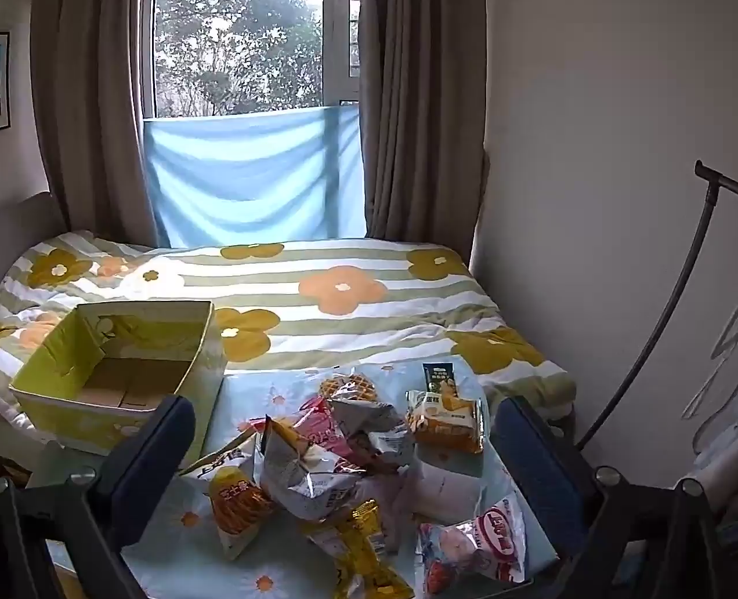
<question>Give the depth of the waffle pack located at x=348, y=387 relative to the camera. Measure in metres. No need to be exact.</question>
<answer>0.52 metres</answer>
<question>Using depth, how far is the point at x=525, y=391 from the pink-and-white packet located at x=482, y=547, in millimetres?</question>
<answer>501 millimetres</answer>
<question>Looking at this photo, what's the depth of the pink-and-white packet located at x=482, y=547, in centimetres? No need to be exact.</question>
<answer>26 centimetres</answer>
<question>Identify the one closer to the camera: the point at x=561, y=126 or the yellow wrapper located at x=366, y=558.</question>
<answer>the yellow wrapper located at x=366, y=558</answer>
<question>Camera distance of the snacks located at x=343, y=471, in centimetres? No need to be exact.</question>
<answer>31 centimetres</answer>
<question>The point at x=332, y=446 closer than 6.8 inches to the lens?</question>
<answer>no</answer>
